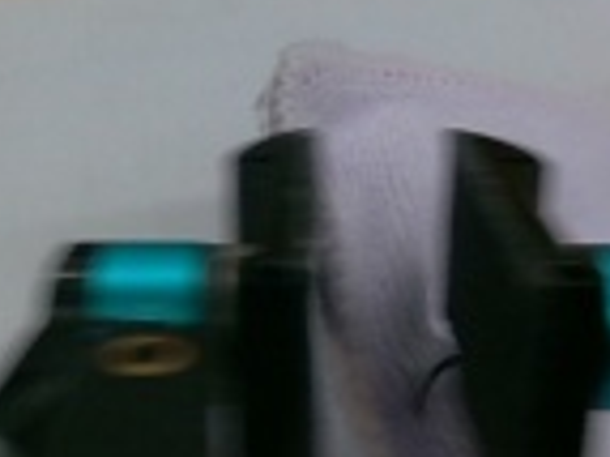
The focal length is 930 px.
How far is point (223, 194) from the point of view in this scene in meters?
0.181

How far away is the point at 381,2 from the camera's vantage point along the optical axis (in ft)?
0.733

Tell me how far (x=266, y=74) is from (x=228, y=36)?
15mm

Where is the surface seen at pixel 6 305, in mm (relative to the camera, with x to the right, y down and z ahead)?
(-51, 13, 160)

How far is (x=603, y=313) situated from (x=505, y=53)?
0.148 m

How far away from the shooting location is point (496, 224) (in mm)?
90

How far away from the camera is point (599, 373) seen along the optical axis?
0.082 meters

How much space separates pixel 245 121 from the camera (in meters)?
0.194

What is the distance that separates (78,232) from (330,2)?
89 millimetres

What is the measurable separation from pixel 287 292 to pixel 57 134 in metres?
0.117

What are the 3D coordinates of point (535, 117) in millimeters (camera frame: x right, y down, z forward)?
(51, -25, 204)

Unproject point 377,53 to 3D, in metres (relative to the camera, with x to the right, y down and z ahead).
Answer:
(0.017, -0.040, 0.211)

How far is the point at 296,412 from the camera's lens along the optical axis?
8.4cm

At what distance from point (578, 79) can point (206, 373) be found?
6.69 inches

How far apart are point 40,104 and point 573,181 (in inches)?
4.39

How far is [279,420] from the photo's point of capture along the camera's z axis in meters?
0.084

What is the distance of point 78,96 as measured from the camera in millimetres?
191

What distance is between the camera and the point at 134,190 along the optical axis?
17.9 cm
